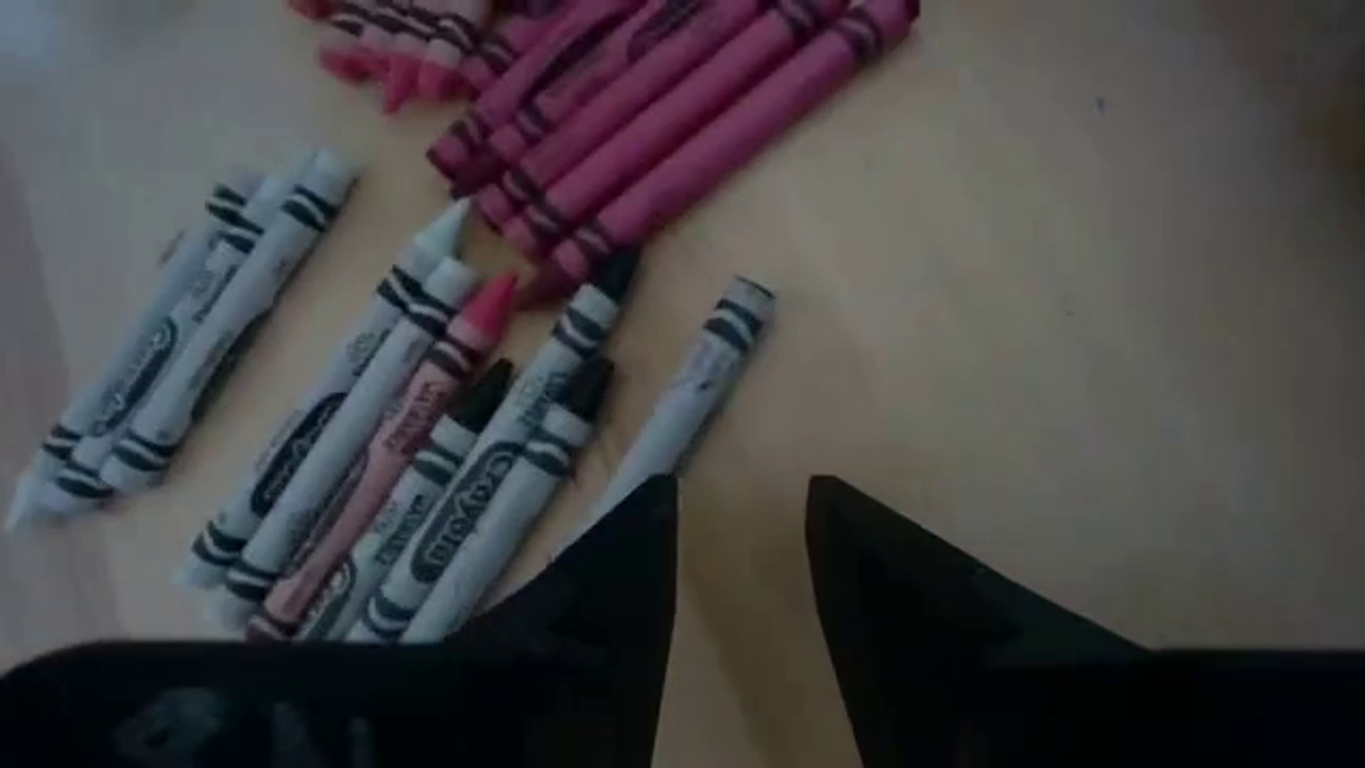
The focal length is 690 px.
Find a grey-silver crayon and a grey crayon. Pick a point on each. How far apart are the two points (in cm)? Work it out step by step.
Grey-silver crayon: at (263, 562), depth ≈ 12.8 cm
Grey crayon: at (220, 542), depth ≈ 13.0 cm
Offset in the image plane ≈ 1.0 cm
Depth offset = 13.0 - 12.8 = 0.2 cm
Total distance = √(offset in the image plane² + depth offset²) = √(1.0² + 0.2²) = 1.0 cm
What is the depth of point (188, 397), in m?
0.140
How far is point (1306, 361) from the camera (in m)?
0.103
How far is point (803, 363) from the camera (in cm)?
11.9
